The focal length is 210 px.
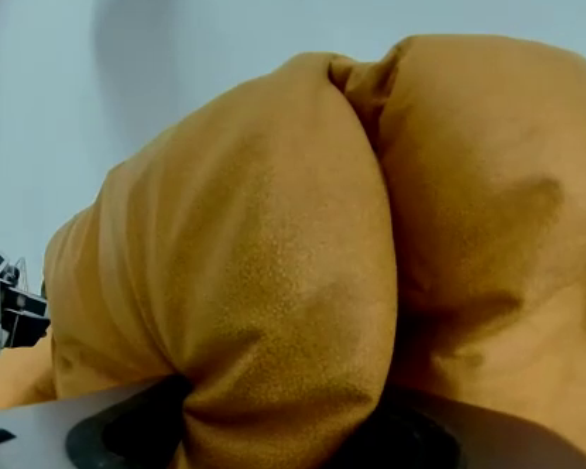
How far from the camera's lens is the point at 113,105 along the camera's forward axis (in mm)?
279

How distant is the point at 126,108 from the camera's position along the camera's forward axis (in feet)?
0.909

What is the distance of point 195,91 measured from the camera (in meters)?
0.254

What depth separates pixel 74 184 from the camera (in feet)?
1.178

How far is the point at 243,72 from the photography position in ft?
0.781

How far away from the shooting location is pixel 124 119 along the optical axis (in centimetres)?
28.5

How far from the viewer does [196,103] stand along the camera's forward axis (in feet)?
0.854

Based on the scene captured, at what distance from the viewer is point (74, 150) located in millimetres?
327
